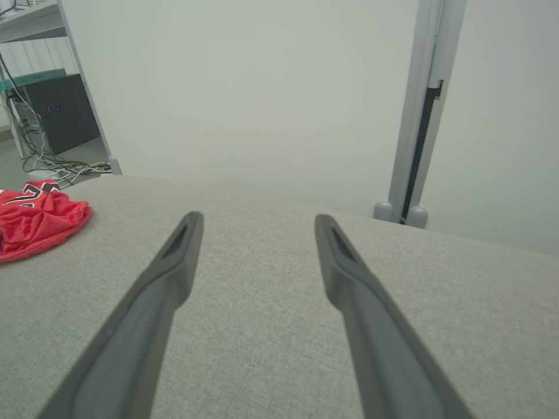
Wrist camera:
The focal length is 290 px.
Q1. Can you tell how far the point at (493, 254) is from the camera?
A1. 33.0 cm

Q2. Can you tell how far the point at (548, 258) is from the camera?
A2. 32.5 cm

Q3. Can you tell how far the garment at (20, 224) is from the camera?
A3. 33.2 cm

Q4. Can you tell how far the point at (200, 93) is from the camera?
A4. 72.5 cm

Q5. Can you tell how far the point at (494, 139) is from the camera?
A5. 50.8 cm

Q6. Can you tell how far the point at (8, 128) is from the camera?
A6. 228.2 cm

